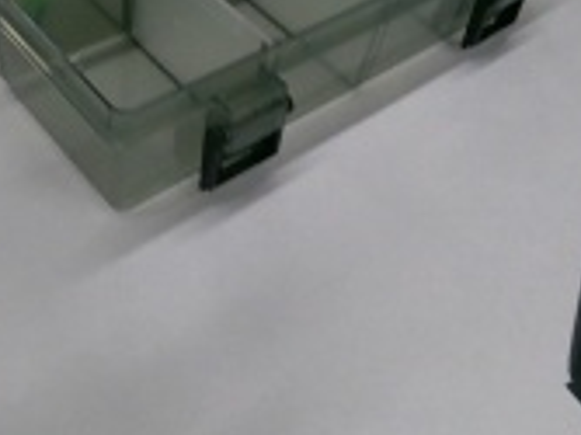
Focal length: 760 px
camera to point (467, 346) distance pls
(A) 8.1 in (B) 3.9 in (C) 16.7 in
(A)
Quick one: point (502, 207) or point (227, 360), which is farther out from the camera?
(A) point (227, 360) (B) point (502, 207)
(B)
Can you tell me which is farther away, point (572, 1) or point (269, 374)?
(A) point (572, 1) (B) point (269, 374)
(A)
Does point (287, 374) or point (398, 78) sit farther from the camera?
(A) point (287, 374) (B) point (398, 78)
(B)
